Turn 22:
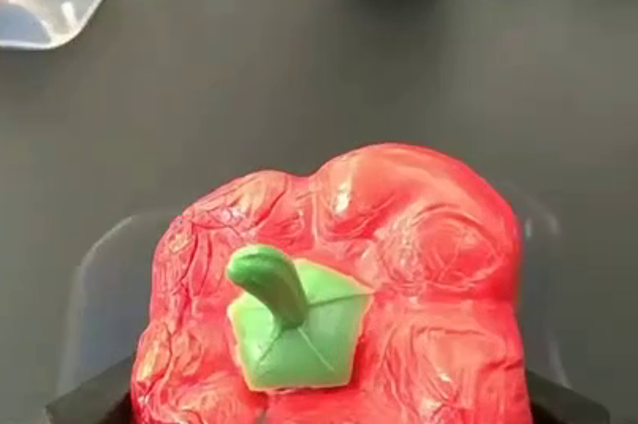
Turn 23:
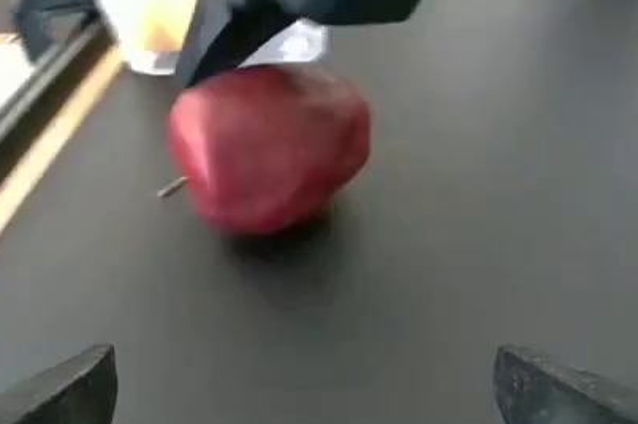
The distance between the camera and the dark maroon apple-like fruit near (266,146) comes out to 18 cm.
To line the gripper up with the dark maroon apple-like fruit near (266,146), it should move 1 cm left and 4 cm up.
